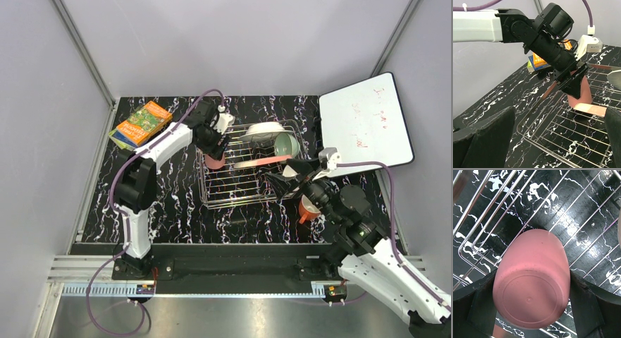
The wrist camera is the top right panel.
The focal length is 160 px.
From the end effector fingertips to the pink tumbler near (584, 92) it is 33 cm.
